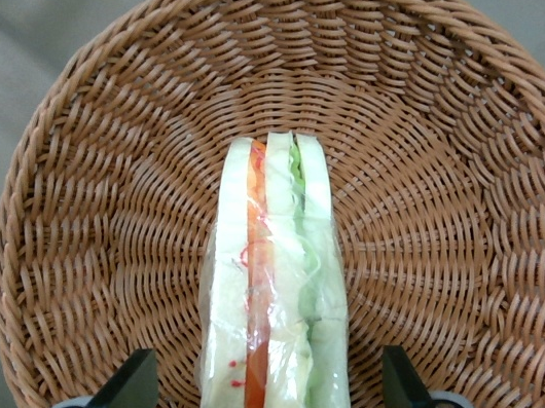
Along the camera's viewing axis, the sandwich at <273, 316> is 0.136 meters out.
Between the sandwich at <273, 316> and the basket at <458, 161>, the distance is 0.142 meters.
From the spot at <270, 43> to the spot at <285, 136> it is 0.057 meters.
From the lens, the basket at <458, 161> is about 0.213 meters away.
The picture puts the spot at <180, 144> at a depth of 0.241 meters.
